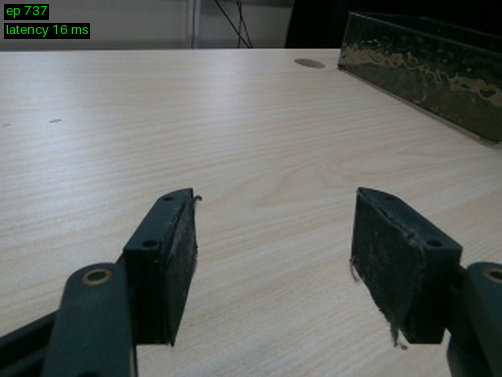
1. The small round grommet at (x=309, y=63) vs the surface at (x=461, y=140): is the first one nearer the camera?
nope
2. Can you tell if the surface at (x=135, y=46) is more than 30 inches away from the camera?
yep
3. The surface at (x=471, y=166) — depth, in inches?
approximately 12.6 inches
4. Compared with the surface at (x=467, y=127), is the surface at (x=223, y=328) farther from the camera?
nope
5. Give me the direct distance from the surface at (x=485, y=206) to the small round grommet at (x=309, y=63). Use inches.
approximately 14.2 inches
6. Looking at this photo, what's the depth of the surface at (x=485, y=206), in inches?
approximately 10.4 inches
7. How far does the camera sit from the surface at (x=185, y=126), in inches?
approximately 11.4 inches
